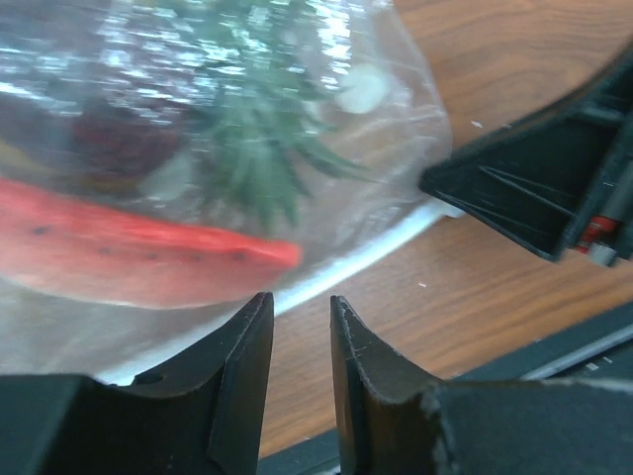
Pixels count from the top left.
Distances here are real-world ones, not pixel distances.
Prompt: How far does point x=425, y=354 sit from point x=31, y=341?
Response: 8.8 inches

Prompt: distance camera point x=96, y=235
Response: 5.4 inches

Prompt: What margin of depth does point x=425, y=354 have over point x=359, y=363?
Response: 6.9 inches

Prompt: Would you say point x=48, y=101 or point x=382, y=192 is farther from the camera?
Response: point x=382, y=192

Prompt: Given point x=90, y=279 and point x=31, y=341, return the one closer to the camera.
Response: point x=90, y=279

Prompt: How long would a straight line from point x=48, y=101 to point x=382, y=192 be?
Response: 6.7 inches

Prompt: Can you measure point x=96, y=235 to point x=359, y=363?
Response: 4.3 inches

